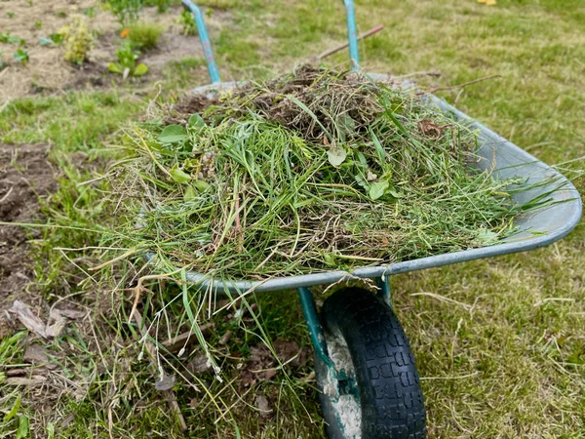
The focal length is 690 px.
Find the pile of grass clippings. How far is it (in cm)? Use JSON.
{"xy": [305, 179], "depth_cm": 106.3}
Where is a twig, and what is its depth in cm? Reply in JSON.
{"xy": [156, 368], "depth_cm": 122.5}
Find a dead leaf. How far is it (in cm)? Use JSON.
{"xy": [28, 318], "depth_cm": 130.4}
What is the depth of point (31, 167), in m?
1.643
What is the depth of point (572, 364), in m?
1.317
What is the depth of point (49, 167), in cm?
165.5
